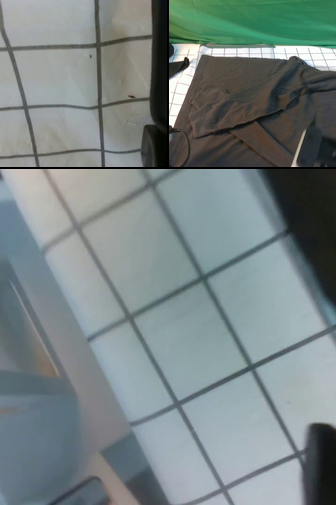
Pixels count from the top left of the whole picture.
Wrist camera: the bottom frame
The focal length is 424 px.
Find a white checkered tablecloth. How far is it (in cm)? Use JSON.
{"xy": [200, 346], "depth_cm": 20.6}
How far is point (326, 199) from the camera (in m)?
0.192
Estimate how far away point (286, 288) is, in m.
0.198
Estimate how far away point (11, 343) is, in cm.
38.9
